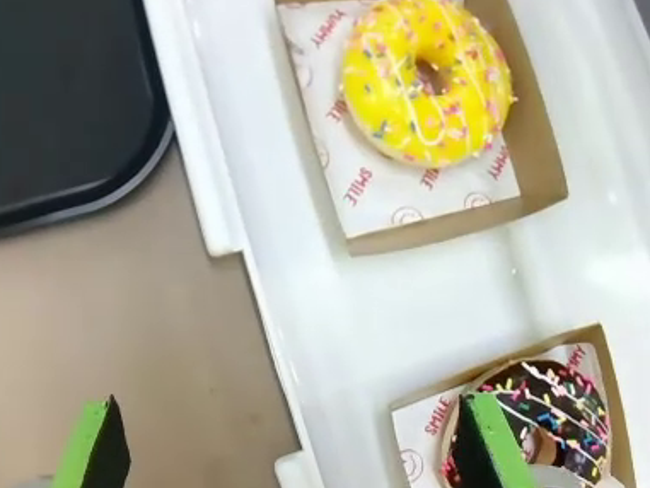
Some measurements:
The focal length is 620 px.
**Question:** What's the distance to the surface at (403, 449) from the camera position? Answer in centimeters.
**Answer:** 28.9

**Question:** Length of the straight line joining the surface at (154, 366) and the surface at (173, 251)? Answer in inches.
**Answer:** 2.2

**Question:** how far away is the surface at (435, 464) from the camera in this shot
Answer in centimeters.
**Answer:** 29.0

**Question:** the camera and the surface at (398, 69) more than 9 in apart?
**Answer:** Yep.

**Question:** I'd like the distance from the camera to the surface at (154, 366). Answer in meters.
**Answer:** 0.285

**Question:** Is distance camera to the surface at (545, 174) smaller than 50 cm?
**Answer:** Yep.

